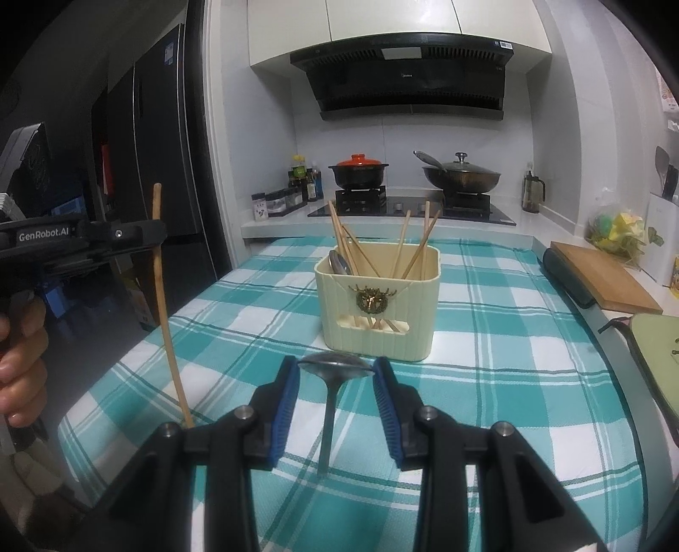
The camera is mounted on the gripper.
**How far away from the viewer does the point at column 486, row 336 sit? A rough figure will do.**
360 millimeters.

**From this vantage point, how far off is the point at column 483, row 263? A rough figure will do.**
590 millimeters.

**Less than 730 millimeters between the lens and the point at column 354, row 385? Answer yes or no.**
Yes.

